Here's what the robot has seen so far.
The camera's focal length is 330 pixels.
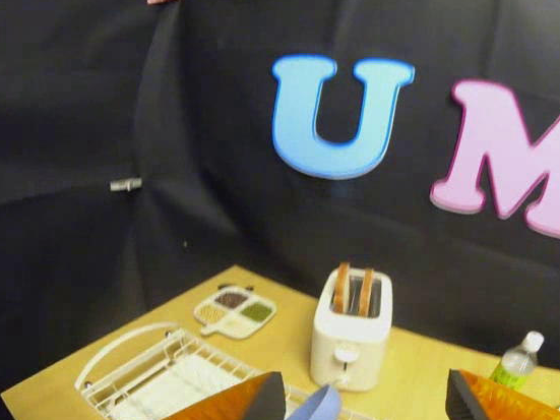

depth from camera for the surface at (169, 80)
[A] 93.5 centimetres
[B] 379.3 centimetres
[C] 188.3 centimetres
A
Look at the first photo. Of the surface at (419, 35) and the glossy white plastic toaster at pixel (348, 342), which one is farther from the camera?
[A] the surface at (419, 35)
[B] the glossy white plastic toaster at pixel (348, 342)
A
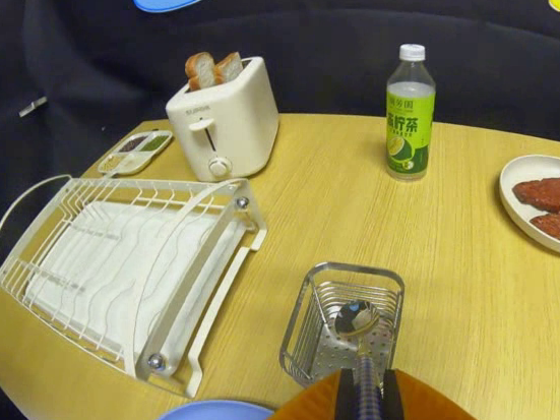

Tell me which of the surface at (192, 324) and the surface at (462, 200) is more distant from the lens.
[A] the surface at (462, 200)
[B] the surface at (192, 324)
A
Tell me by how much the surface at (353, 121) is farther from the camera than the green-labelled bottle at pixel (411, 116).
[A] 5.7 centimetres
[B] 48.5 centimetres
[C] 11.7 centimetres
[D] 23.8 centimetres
D
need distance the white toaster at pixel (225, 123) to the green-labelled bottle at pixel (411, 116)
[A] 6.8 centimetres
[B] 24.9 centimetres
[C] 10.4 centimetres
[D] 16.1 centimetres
B
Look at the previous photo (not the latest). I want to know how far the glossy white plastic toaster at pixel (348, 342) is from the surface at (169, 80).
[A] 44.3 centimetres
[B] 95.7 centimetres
B
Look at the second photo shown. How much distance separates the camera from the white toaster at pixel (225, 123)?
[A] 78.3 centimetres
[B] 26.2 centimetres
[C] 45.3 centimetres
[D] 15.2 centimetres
C
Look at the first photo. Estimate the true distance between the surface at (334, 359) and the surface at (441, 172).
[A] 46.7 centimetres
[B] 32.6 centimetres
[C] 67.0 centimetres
A
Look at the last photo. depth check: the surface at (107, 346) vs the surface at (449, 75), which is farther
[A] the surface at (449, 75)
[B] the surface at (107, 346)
A
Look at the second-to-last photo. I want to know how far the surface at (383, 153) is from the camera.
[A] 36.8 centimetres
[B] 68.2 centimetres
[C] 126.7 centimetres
B
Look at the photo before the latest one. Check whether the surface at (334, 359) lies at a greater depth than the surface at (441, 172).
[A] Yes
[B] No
B
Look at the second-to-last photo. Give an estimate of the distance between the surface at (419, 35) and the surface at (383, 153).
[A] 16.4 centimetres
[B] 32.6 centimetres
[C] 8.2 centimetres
B
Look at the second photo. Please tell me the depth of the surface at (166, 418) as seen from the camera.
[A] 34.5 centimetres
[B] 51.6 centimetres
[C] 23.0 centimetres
C
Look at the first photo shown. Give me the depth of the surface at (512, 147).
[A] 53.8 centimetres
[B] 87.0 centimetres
A
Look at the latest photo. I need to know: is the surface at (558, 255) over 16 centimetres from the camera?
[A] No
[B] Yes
B
